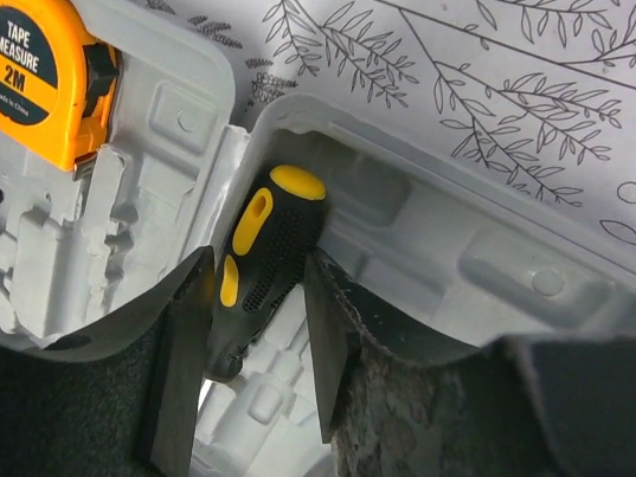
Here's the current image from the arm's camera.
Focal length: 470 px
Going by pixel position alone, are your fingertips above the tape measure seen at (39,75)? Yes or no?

no

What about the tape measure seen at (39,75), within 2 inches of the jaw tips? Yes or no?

no

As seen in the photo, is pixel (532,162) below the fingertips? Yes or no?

no

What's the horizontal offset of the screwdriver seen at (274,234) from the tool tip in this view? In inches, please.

right by 0.2 inches

